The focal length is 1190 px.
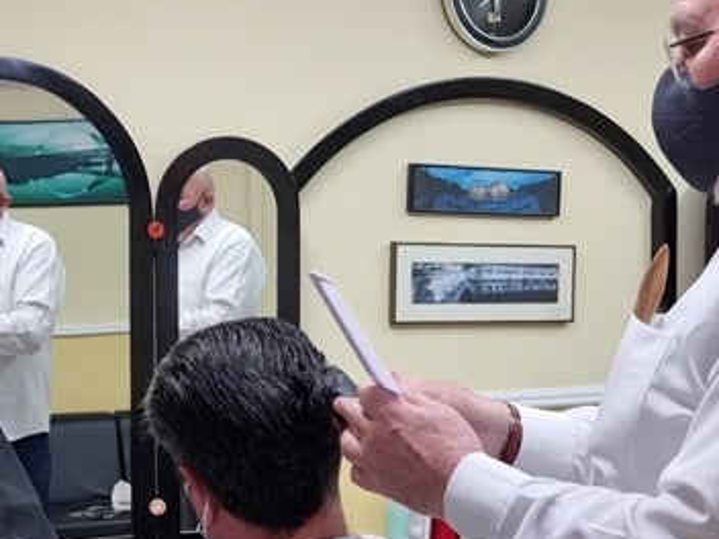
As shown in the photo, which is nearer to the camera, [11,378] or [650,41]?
[11,378]

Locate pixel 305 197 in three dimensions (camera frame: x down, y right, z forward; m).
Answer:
(-0.15, -0.11, 2.56)

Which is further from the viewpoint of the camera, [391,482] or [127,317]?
[127,317]

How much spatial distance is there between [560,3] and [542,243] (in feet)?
1.84

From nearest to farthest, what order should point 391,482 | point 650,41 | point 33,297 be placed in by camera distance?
1. point 391,482
2. point 33,297
3. point 650,41

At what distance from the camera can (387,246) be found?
8.62 feet

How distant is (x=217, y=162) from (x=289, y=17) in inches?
13.5

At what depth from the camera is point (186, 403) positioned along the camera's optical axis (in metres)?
1.38

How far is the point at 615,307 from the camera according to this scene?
9.40ft

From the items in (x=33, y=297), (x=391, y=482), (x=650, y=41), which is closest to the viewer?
(x=391, y=482)

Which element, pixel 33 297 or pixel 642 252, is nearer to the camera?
pixel 33 297

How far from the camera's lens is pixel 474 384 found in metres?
2.74

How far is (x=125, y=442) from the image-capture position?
246cm

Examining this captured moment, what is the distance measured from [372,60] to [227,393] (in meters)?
1.37

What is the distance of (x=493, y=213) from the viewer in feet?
8.91

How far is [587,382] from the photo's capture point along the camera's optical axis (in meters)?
2.85

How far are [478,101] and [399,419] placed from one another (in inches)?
65.7

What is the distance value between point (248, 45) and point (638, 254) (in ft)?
3.53

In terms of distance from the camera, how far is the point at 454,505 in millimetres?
1063

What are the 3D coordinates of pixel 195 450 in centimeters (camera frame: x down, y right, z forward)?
(21, -19, 139)

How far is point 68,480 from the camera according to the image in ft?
7.99

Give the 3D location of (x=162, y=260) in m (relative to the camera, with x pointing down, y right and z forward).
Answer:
(-0.02, -0.40, 2.45)

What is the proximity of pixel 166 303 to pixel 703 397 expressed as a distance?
1.58 metres
